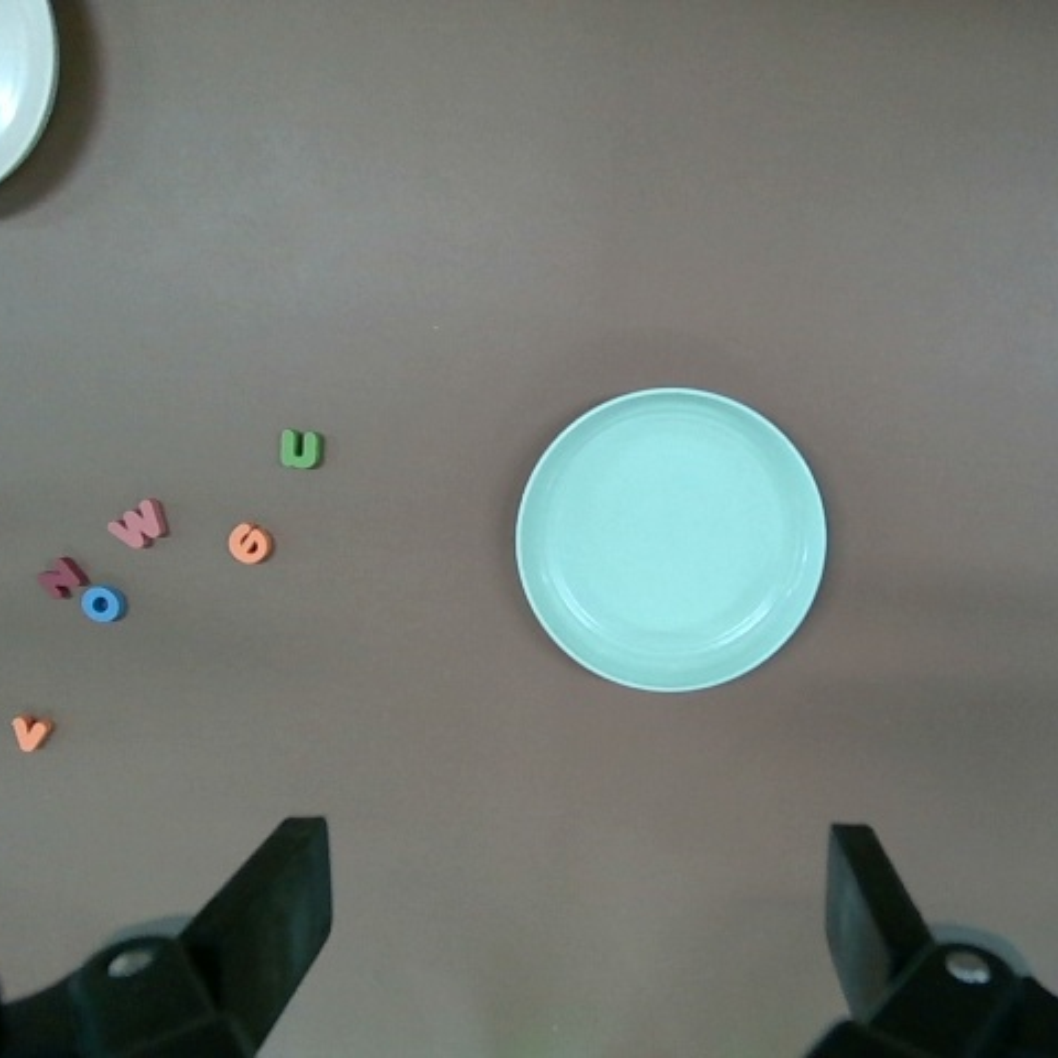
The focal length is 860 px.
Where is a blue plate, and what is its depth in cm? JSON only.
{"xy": [673, 530], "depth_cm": 56.5}
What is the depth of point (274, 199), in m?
0.530
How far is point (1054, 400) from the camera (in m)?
0.551
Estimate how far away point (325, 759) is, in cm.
60.6
